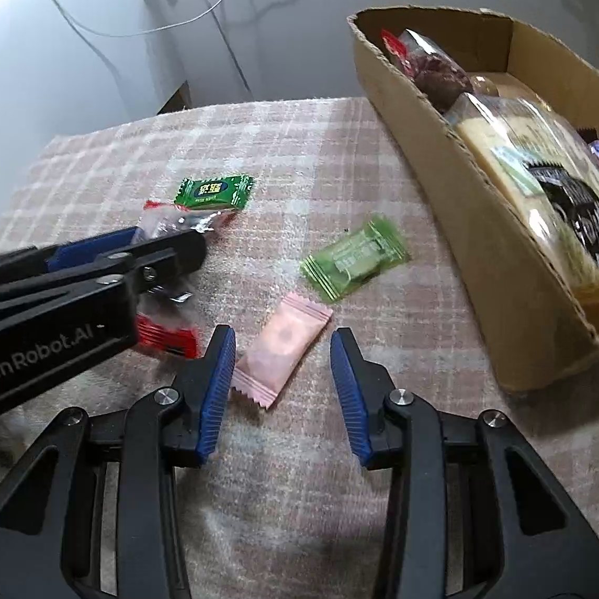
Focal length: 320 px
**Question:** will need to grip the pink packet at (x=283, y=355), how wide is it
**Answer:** 2.0 centimetres.

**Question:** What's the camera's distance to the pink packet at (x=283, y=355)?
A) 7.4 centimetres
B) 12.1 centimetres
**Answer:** B)

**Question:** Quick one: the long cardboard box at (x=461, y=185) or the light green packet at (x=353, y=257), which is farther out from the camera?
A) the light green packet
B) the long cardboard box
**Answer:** A)

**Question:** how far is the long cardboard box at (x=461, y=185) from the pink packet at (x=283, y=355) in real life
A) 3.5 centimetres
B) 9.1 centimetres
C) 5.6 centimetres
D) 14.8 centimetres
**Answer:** B)

